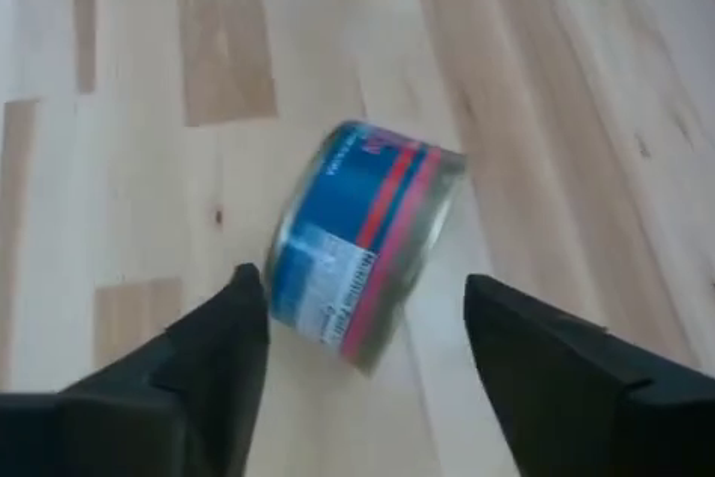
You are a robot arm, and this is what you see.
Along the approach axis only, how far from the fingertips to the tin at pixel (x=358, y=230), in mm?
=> 37
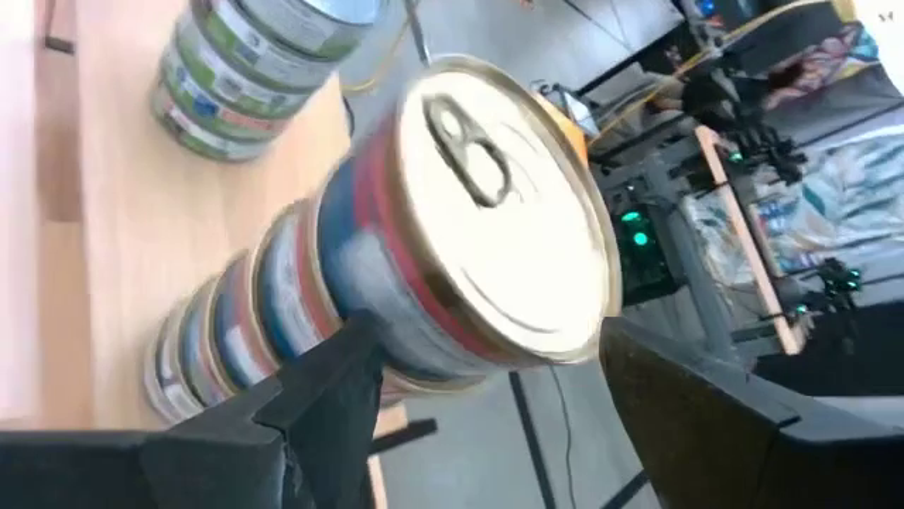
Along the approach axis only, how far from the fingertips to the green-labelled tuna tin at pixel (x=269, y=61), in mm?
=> 170
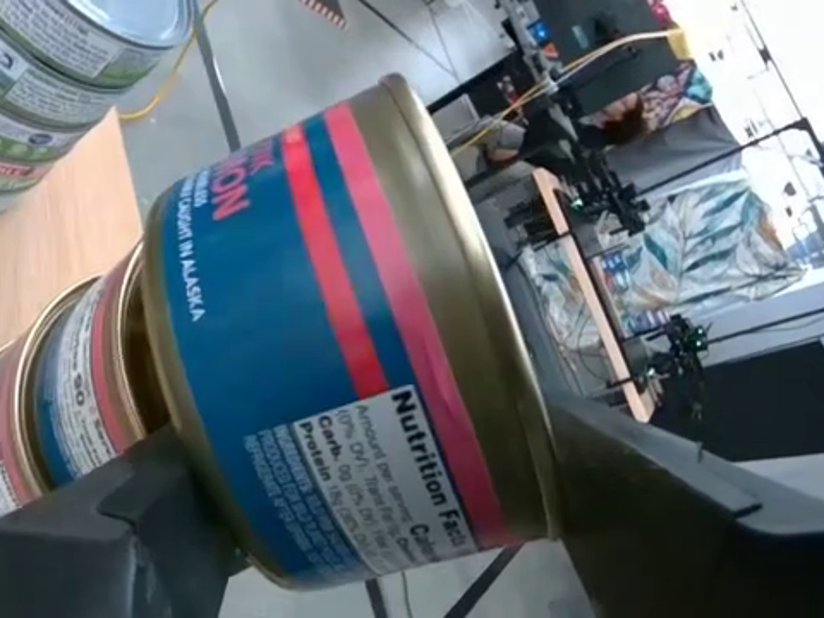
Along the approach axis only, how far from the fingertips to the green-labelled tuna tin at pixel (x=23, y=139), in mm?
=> 159
